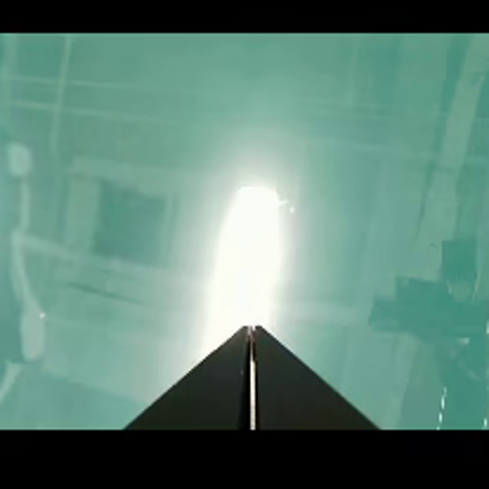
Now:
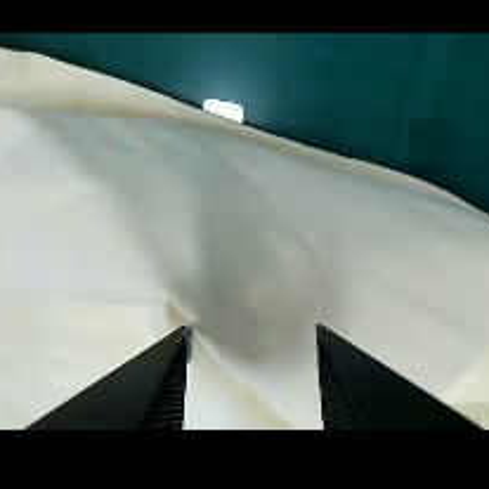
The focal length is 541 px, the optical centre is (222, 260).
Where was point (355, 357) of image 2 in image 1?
on the gripper
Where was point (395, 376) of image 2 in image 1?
on the gripper
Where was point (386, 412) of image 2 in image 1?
on the gripper
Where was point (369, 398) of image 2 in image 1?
on the gripper
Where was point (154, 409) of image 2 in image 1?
on the gripper
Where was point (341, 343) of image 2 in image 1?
on the gripper
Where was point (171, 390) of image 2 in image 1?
on the gripper
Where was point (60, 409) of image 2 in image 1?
on the gripper
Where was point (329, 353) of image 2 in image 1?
on the gripper
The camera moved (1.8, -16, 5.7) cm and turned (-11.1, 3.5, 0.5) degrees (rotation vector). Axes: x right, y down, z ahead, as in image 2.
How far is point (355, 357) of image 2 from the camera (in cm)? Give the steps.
Same point in image 1: it moves with the camera, so can't triangulate
Depth ≈ 14.3 cm
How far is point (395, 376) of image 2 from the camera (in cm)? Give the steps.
Same point in image 1: it moves with the camera, so can't triangulate
Depth ≈ 13.1 cm
